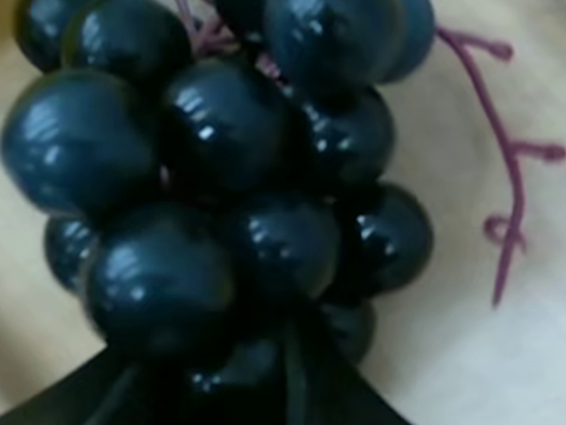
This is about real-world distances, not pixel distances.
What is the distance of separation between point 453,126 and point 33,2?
0.085 m

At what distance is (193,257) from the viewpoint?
9.2 centimetres

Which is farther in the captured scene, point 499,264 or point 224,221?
point 499,264

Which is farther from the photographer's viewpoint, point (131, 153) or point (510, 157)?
point (510, 157)

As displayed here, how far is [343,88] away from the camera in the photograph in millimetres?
98

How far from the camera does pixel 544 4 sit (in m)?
0.131

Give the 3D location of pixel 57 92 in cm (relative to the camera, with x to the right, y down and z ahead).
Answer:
(-3.1, -1.7, 9.1)

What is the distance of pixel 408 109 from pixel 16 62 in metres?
0.090

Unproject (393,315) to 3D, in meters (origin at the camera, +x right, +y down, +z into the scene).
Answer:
(0.024, 0.022, 0.147)

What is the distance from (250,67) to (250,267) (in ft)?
0.100

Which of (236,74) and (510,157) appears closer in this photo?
(236,74)

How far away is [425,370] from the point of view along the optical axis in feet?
0.485

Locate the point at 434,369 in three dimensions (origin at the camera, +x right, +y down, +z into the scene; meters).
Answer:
(0.033, 0.034, 0.148)

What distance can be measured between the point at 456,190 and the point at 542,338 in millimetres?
37

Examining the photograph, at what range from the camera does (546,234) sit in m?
0.139

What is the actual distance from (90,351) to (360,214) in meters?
0.082

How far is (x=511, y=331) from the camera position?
0.143 m

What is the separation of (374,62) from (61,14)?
57 millimetres

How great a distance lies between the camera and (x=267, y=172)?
0.101m

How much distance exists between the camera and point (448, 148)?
140mm

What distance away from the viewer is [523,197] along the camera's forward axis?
13.9 cm
